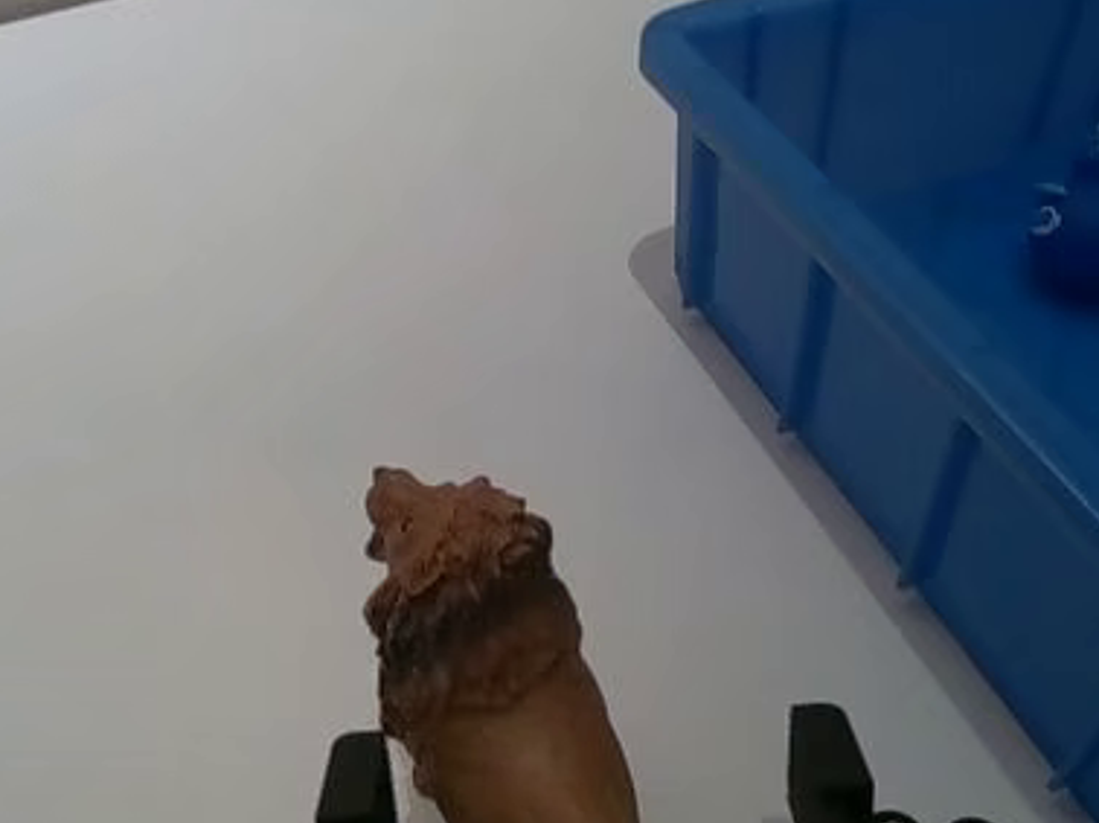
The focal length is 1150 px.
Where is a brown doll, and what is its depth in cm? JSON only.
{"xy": [492, 705], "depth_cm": 15.6}
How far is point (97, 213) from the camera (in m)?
0.303
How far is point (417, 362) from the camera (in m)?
0.272
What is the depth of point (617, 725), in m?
0.220
